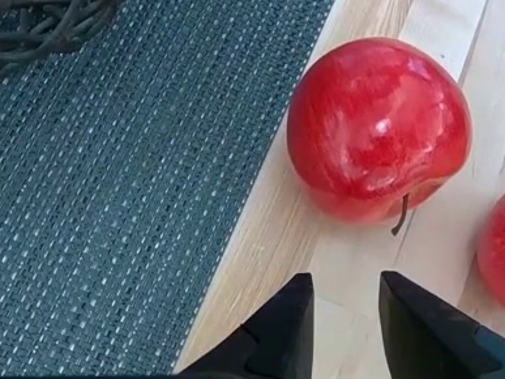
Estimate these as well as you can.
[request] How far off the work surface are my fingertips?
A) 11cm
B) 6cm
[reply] A)
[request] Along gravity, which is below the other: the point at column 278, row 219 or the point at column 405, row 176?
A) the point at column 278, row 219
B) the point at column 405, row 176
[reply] A)
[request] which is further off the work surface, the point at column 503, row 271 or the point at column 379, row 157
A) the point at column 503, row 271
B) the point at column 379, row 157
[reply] B)
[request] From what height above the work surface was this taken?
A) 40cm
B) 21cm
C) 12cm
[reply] B)
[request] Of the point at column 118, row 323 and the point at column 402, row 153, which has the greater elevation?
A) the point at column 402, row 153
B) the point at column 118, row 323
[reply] A)
